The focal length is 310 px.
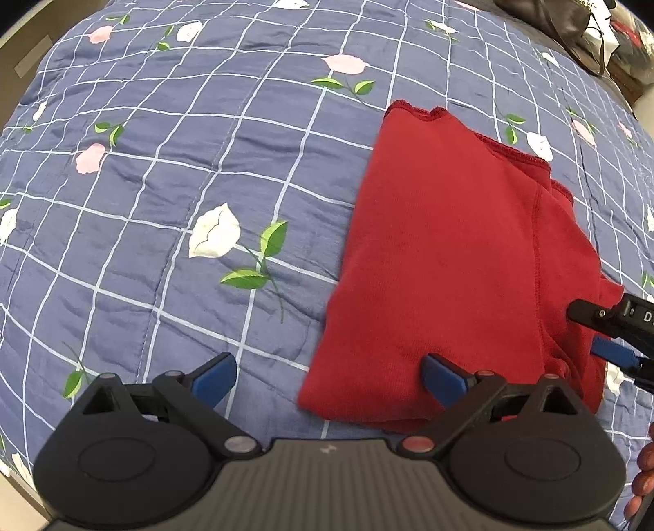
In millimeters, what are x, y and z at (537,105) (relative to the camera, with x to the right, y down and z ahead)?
(298, -258, 303)

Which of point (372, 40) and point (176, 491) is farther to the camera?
point (372, 40)

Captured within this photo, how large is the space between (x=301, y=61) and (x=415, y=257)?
28.7cm

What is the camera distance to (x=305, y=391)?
18.7cm

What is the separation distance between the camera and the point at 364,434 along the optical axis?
19.5 cm

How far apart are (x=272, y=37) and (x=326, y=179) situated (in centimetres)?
25.7

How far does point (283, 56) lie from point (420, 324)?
13.61 inches

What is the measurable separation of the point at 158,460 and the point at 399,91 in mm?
368

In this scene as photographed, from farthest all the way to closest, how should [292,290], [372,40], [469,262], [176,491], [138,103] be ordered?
1. [372,40]
2. [138,103]
3. [292,290]
4. [469,262]
5. [176,491]

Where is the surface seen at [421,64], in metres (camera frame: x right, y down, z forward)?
(0.116, -0.279, 0.298)

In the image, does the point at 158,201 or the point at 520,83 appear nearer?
the point at 158,201

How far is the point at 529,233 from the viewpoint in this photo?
0.203 metres

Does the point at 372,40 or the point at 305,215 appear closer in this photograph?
the point at 305,215

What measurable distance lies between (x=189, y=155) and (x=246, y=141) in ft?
0.186

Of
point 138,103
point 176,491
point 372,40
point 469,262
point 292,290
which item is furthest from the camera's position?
point 372,40

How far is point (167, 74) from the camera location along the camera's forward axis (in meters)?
0.279

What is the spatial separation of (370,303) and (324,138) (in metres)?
0.170

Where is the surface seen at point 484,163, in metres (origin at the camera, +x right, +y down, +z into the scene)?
(0.128, -0.100, 0.214)

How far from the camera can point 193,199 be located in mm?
236

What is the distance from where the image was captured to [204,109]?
0.870 feet

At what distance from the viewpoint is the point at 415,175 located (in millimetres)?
200

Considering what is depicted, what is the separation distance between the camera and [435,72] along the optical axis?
11.74 inches

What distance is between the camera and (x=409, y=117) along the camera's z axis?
0.220 m
